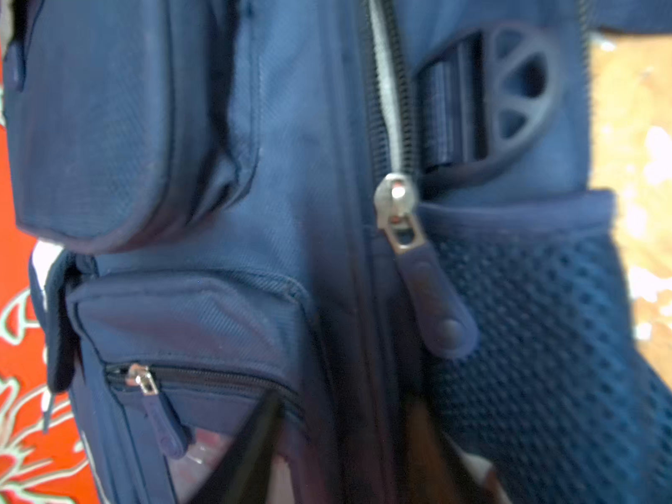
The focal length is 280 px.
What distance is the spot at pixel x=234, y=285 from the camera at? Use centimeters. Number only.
9.0
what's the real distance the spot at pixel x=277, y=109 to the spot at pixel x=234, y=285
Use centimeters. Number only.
5.1
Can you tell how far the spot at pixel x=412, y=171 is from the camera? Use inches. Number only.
2.9
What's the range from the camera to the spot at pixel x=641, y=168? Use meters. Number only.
0.075
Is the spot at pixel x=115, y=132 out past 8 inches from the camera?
No
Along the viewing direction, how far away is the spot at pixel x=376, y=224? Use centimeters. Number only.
7.8
